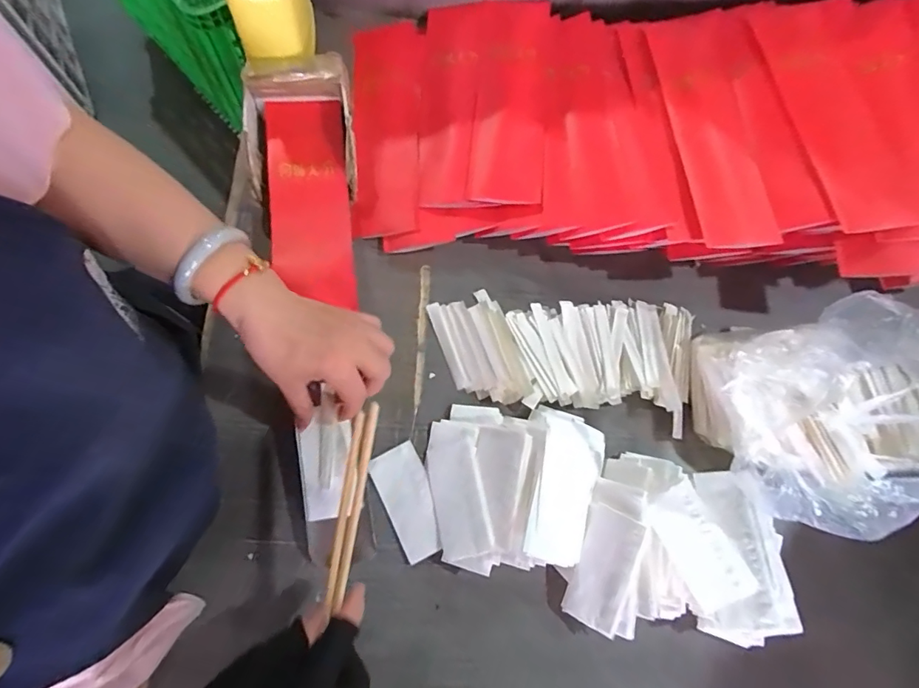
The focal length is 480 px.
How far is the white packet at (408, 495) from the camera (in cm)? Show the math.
Opposite edges: (387, 451), (433, 554)
Physical span ≈ 10.1 cm
Span in pixels = √((433 - 387)² + (554 - 451)²) = 113 px
Depth = focal length · physical span / span in pixels = 480 · 10.1 / 113 = 42.9 cm
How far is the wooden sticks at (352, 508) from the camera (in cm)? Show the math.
Opposite edges: (369, 404), (332, 614)
Physical span ≈ 15.0 cm
Span in pixels = √((369 - 332)² + (614 - 404)²) = 213 px
Depth = focal length · physical span / span in pixels = 480 · 15.0 / 213 = 33.8 cm
